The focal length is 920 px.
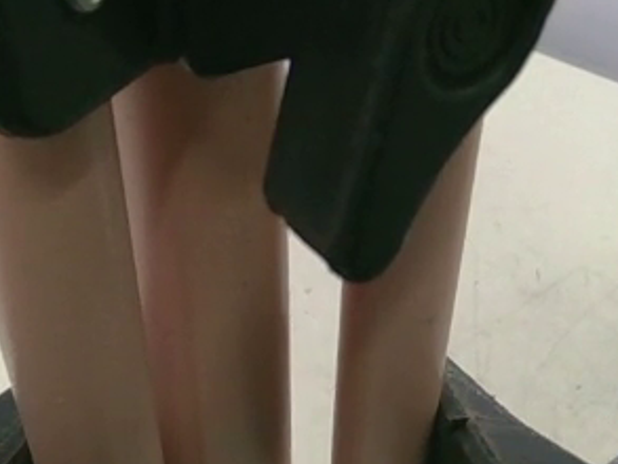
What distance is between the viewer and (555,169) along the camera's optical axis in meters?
0.578

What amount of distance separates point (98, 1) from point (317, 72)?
0.017 metres

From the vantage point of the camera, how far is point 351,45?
66 millimetres

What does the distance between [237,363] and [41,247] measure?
1.34 inches

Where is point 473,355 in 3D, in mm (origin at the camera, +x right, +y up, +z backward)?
(82, -62, -455)

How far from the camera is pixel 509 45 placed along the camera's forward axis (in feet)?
0.228

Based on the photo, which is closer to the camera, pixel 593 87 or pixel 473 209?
pixel 473 209

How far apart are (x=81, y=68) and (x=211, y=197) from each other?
0.028 metres

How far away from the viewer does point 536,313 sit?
47.8 centimetres

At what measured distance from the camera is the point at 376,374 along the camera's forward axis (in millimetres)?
102

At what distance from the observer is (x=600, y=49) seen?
0.722 m

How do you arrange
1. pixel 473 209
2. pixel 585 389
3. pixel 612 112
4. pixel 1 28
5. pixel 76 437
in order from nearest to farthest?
pixel 1 28, pixel 76 437, pixel 585 389, pixel 473 209, pixel 612 112

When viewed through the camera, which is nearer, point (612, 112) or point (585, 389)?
point (585, 389)

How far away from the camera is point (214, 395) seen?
0.103m

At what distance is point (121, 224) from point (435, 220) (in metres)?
0.031

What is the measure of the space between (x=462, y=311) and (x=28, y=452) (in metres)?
0.399

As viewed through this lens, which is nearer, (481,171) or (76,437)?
(76,437)

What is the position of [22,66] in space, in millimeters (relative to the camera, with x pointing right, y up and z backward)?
(-19, 11, -59)

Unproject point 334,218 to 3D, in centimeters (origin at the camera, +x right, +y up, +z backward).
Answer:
(0.2, 0.1, -7.3)

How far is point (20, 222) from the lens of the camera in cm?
7.2

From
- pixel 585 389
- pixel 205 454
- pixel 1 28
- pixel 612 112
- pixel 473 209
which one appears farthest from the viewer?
pixel 612 112

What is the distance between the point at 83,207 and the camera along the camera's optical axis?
73 mm
